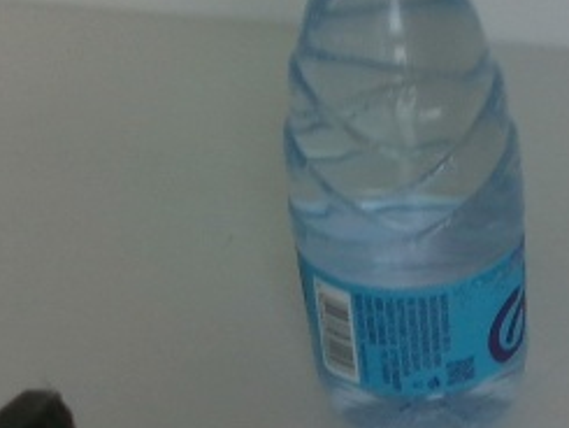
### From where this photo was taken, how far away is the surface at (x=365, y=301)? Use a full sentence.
From the lens, the surface at (x=365, y=301) is about 0.281 m away.

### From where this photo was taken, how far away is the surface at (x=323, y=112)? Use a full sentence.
From the lens, the surface at (x=323, y=112) is about 0.263 m away.

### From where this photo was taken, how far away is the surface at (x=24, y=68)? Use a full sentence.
From the lens, the surface at (x=24, y=68) is about 0.623 m away.

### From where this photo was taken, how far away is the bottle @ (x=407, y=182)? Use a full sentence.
From the lens, the bottle @ (x=407, y=182) is about 0.263 m away.

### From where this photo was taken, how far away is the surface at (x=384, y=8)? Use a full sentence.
From the lens, the surface at (x=384, y=8) is about 0.247 m away.

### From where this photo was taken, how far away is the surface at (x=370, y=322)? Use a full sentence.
From the lens, the surface at (x=370, y=322) is about 0.285 m away.

